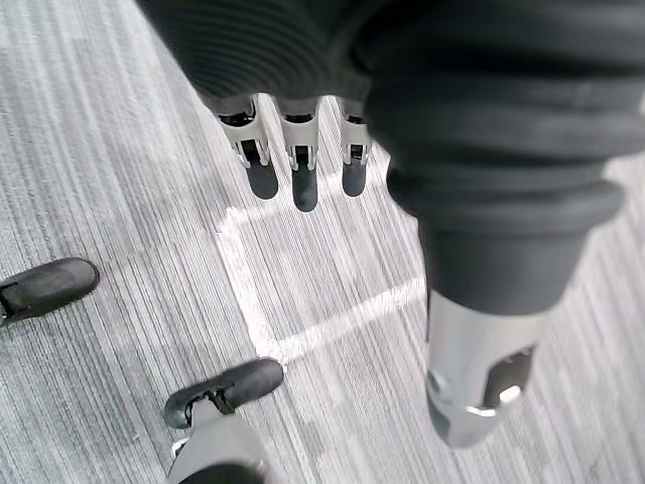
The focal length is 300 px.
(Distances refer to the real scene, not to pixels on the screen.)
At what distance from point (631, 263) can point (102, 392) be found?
1.302 m

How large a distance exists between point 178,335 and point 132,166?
0.287 metres

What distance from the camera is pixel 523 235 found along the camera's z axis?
55mm

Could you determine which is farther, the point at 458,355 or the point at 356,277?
the point at 356,277

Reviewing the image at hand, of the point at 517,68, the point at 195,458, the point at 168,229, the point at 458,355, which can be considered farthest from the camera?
the point at 168,229

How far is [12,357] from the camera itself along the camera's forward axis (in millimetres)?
419

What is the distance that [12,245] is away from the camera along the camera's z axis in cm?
43.5

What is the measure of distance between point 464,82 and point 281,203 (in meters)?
0.535

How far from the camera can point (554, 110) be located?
4.9cm

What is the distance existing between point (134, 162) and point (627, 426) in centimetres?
131.3

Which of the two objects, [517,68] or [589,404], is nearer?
[517,68]

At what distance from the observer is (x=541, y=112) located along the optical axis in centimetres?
4.9

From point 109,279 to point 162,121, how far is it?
10.92 inches

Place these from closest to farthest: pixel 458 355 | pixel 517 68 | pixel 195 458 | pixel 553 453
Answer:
pixel 517 68
pixel 458 355
pixel 195 458
pixel 553 453

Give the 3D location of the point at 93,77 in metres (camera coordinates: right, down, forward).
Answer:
(-0.389, -0.284, 0.492)

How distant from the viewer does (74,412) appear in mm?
434

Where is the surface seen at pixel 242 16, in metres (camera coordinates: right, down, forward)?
(-0.017, -0.045, 0.058)

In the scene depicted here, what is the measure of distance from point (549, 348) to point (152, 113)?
96.9cm

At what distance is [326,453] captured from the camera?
0.539 meters

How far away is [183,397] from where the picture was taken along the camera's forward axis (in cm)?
46.6

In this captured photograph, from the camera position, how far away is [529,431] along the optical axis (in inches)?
26.71

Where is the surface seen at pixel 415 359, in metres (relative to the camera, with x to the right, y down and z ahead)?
(0.172, 0.220, 0.614)

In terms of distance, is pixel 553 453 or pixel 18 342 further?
pixel 553 453
